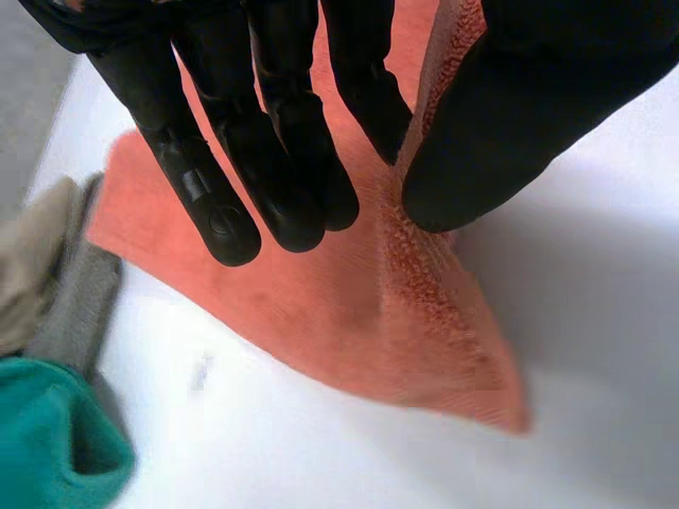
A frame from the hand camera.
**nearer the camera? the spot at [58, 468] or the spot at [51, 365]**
the spot at [58, 468]

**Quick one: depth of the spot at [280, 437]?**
about 218 mm

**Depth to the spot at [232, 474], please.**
about 231 mm

